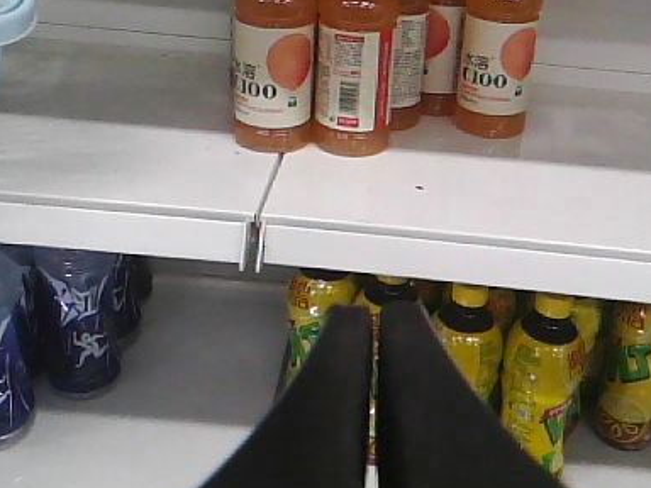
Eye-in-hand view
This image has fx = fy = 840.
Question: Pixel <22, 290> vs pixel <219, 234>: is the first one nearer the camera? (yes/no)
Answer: no

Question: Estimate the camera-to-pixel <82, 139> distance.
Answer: From where the picture was taken, pixel <82, 139> is about 0.685 m away.

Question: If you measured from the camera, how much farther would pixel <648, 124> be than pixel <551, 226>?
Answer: The depth gap between pixel <551, 226> and the farther pixel <648, 124> is 0.177 m.

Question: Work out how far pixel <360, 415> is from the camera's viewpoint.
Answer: In this image, the depth of pixel <360, 415> is roughly 0.089 m.

